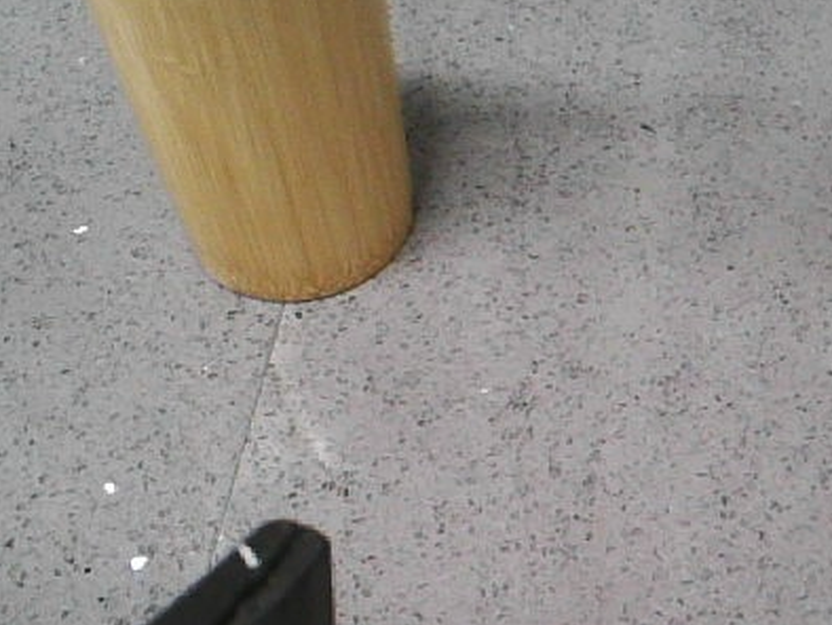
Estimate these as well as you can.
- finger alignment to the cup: Left by 9cm, up by 4cm.
